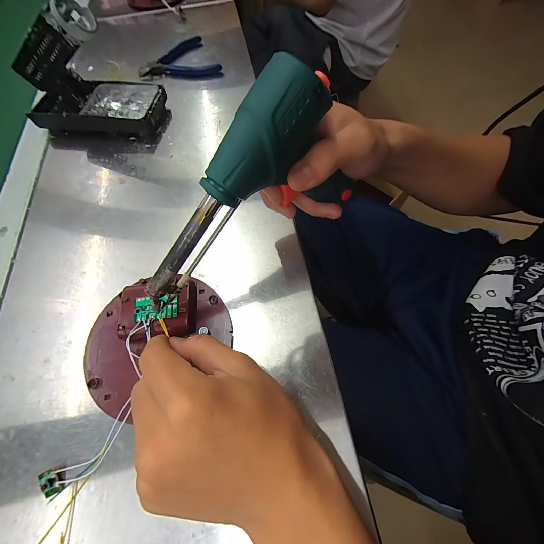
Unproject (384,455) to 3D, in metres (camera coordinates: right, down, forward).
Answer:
(0.134, 0.218, 0.301)

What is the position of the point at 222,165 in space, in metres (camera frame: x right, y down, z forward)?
(-0.029, -0.063, 0.149)

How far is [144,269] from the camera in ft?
0.828

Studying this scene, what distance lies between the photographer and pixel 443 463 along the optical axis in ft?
0.886

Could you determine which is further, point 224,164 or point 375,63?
point 375,63

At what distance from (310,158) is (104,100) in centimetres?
36.3

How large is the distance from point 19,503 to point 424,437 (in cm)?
36.3

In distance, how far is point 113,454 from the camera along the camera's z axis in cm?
18.3

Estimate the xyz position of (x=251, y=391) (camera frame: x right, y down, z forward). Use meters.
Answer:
(-0.011, 0.065, 0.139)

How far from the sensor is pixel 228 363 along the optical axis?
0.159 m

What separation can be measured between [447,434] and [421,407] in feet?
0.102

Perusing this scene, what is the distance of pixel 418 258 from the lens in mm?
381

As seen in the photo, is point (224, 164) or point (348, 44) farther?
point (348, 44)

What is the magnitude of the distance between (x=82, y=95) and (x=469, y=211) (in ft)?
1.820

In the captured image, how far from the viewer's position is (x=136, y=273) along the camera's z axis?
250 mm

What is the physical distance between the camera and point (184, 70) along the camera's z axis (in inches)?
15.78

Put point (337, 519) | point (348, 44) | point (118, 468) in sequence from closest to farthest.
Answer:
1. point (337, 519)
2. point (118, 468)
3. point (348, 44)

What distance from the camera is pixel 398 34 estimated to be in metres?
0.663

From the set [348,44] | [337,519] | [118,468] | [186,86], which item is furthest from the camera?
[348,44]

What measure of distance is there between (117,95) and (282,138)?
37.1cm

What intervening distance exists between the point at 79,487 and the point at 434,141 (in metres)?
0.412

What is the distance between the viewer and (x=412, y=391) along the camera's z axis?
29.9 cm

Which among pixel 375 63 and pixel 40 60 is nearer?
pixel 40 60
